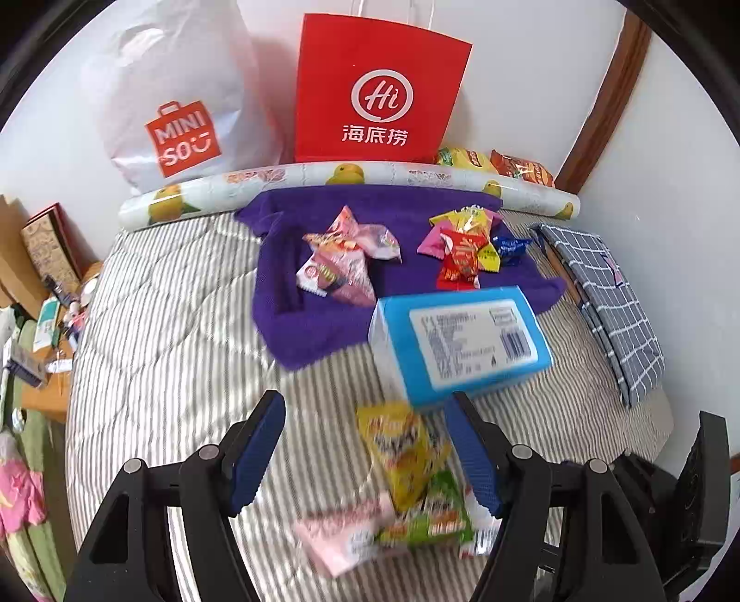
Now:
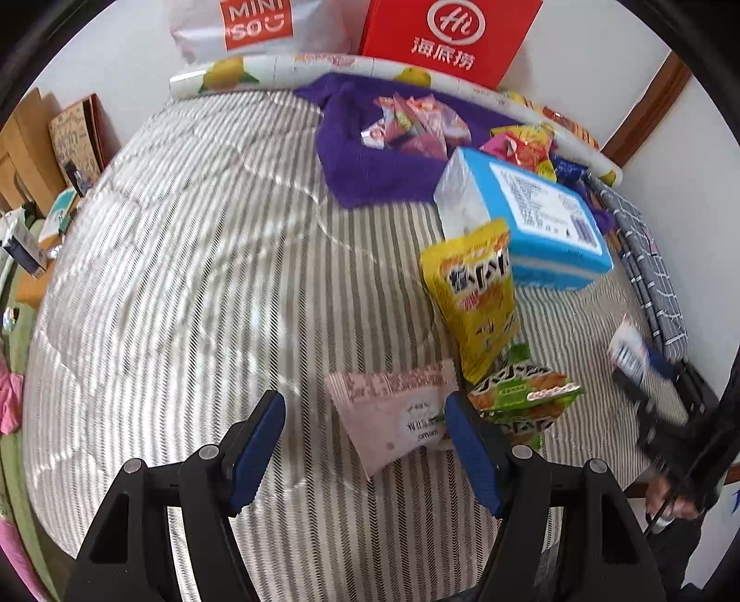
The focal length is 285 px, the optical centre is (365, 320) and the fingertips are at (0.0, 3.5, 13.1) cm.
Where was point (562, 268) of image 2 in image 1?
[494, 387]
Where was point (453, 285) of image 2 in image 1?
[379, 447]
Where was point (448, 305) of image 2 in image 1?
[378, 458]
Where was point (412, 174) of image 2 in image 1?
[343, 327]
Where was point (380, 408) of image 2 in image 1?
[330, 541]
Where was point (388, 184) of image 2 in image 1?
[323, 342]
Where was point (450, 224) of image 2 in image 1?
[382, 372]
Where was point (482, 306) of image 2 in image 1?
[400, 466]
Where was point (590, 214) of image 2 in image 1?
[528, 308]
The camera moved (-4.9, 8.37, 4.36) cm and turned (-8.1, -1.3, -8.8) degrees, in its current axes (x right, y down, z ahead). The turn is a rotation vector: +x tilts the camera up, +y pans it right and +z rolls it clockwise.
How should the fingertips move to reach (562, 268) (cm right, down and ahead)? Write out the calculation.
Match in image 1: (494, 387)
Lens distortion: too large to triangulate
Depth ~ 18.4 cm
Right of the camera ~ 15.7 cm
Down from the camera ~ -4.2 cm
From the fingertips = (right, down, depth) - fingertips = (15.7, -4.2, 18.4) - (0.0, 3.5, 13.1) = (15.7, -7.7, 5.3) cm
If I closed now, would that point be between the fingertips? no
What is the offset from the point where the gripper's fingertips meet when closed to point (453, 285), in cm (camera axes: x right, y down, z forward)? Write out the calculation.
Match in image 1: (379, 447)
Lens distortion: too large to triangulate
Depth ~ 15.8 cm
Right of the camera ~ 5.1 cm
Down from the camera ~ -2.0 cm
From the fingertips = (right, down, depth) - fingertips = (5.1, -2.0, 15.8) - (0.0, 3.5, 13.1) = (5.1, -5.5, 2.7) cm
If I closed now, would that point be between the fingertips? no
